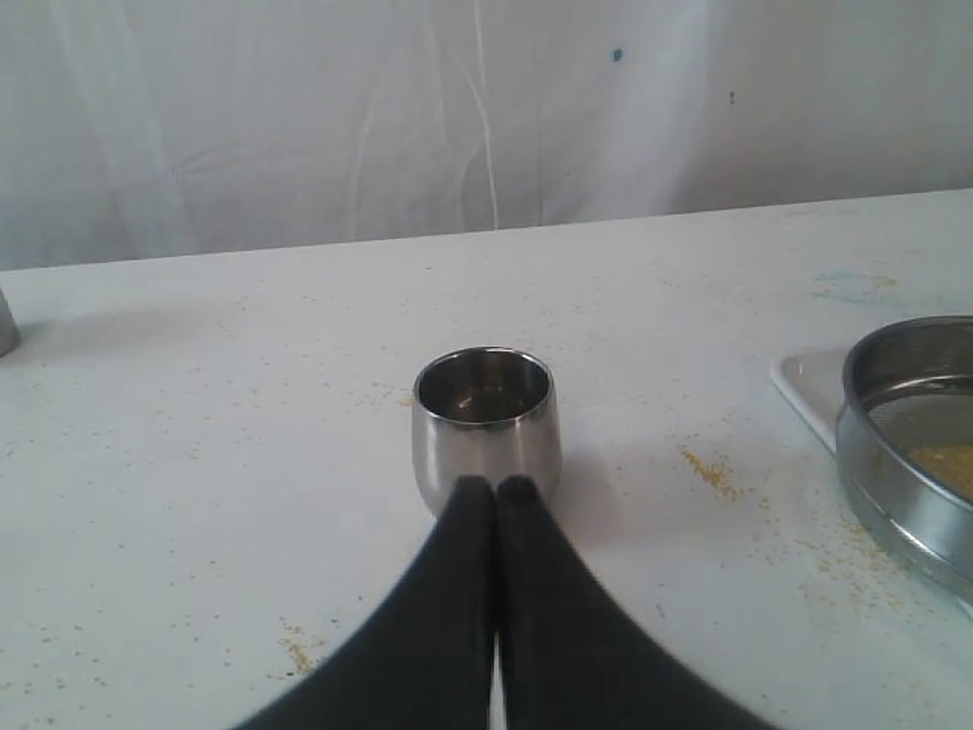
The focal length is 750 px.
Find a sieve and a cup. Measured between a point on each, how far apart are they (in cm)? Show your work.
Sieve: at (906, 409), depth ≈ 42.0 cm
Cup: at (484, 403), depth ≈ 38.7 cm
Offset in the image plane ≈ 23.5 cm
Depth offset = 42.0 - 38.7 = 3.3 cm
Total distance = sqrt(offset in the image plane^2 + depth offset^2) = sqrt(23.5^2 + 3.3^2) = 23.7 cm
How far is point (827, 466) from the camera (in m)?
0.402
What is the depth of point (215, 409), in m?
0.484
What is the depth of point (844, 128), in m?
0.753
